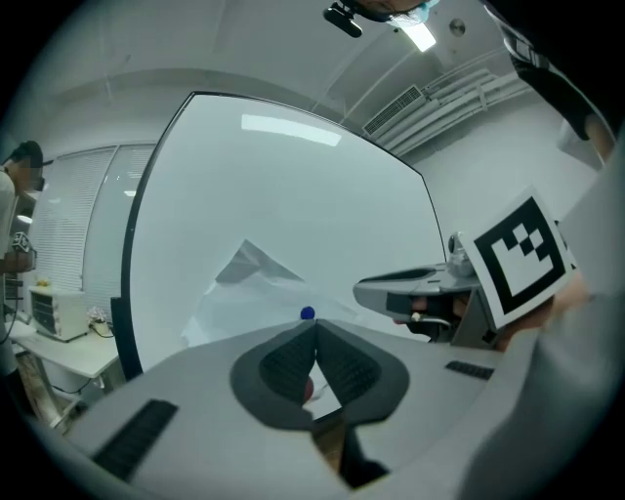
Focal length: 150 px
Could you check which is nearer to the camera, point 413,141 or the paper near 256,281?

The paper near 256,281 is nearer the lens.

What's the distance from my viewpoint to the blue magnet near 308,313?

Looks like 257 mm.

I want to know how far point 317,261 is from the camera.

Its depth is about 295 mm.

Point 312,211: less than 720 mm from camera? (Y/N)

Y

Which of the two, point 189,322 or point 367,123, is further from the camera?

Point 367,123 is the farther one.

Give me the range from the camera to point 402,301.

Somewhere near 113 mm.

What's the depth to point 338,219?

Somewhere near 344 mm.

